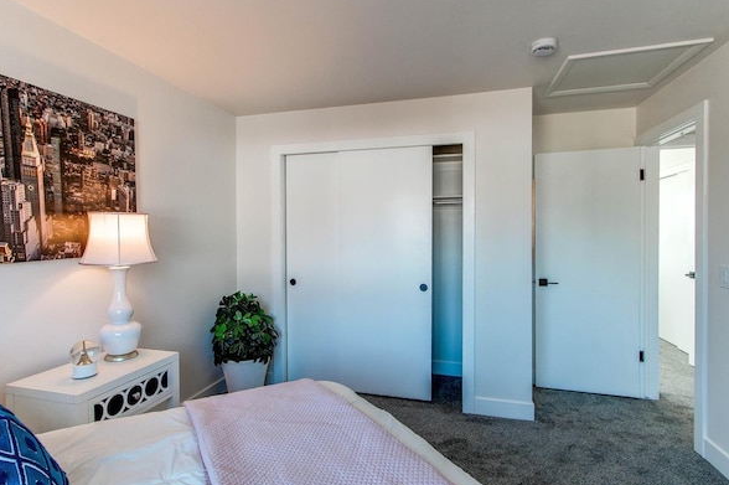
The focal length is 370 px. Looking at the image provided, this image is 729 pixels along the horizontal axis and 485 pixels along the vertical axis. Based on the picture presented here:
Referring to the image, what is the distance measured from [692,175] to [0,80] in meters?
5.54

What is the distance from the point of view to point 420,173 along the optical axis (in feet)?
9.68

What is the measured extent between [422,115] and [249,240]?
5.86 ft

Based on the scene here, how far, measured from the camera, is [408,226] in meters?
2.99

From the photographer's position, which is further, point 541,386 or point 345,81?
point 541,386

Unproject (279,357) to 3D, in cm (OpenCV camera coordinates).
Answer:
(-76, 102, 323)

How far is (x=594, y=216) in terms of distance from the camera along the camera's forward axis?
3158 millimetres

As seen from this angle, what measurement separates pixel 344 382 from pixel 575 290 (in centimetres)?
212

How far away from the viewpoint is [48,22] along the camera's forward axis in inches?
69.4

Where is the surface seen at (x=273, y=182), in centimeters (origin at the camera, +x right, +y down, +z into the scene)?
(-79, -51, 320)

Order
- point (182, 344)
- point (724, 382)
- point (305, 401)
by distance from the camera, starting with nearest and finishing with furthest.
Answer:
1. point (305, 401)
2. point (724, 382)
3. point (182, 344)

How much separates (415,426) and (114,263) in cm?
215

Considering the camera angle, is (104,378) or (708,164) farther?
(708,164)

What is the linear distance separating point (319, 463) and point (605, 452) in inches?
82.8

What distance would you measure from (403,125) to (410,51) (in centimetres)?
82

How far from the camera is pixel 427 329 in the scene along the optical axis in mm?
2996

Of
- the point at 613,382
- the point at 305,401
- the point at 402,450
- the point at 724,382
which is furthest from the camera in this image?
the point at 613,382

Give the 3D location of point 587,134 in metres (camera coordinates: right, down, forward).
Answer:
(1.95, -0.95, 3.34)

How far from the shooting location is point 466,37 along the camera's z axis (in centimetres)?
202

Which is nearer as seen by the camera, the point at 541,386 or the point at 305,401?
the point at 305,401

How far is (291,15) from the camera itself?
1770mm

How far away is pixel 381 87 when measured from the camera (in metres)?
2.65

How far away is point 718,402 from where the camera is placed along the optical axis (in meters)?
2.12
